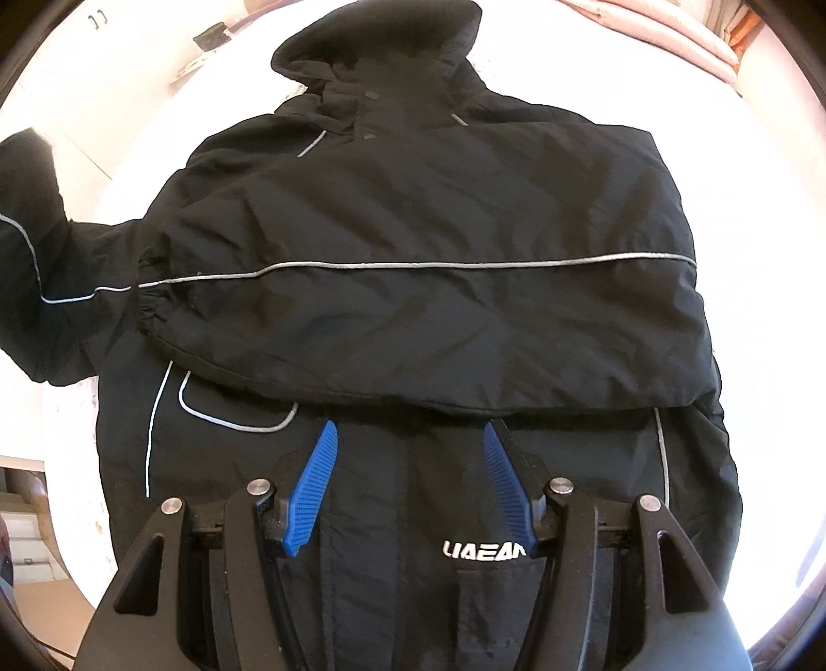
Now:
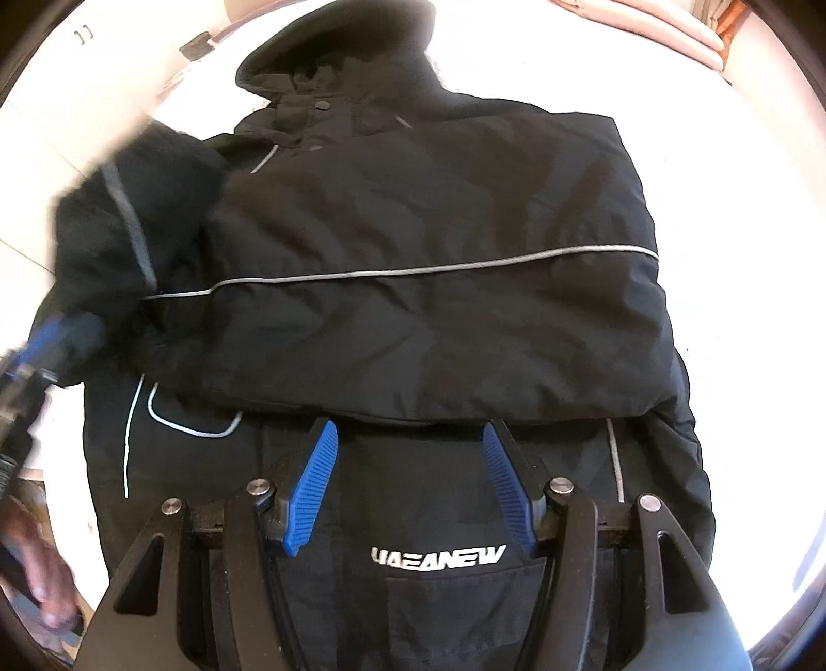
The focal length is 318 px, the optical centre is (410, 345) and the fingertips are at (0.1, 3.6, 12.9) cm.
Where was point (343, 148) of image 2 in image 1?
[405, 139]
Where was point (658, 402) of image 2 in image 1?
[701, 394]
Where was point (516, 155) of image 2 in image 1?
[574, 163]
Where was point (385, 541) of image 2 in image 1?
[460, 534]
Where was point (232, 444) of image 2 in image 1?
[283, 438]
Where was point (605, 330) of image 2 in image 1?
[660, 329]
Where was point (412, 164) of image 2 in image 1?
[477, 162]
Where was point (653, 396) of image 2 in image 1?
[698, 389]
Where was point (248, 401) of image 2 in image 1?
[304, 391]
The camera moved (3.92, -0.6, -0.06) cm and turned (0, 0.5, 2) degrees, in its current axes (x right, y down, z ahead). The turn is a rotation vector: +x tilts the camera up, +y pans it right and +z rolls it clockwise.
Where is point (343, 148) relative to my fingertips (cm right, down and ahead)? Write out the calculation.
In image 1: (405, 139)
Lens distortion: too large to triangulate
Estimated depth ≈ 20.8 cm
Right of the camera ≈ -5.2 cm
Down from the camera ≈ -15.3 cm
Offset = (right, down, depth) - fingertips = (-5.2, -15.3, 20.8) - (0.1, 3.6, 12.9) = (-5.3, -18.9, 7.9) cm
Would the fingertips close on that exact spot? no
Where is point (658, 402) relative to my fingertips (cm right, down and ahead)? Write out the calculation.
In image 1: (701, 394)
Lens distortion: too large to triangulate
Estimated depth ≈ 11.9 cm
Right of the camera ≈ 12.2 cm
Down from the camera ≈ 2.8 cm
Offset = (right, down, depth) - fingertips = (12.2, 2.8, 11.9) - (0.1, 3.6, 12.9) = (12.1, -0.8, -1.0) cm
Would the fingertips close on that exact spot? no
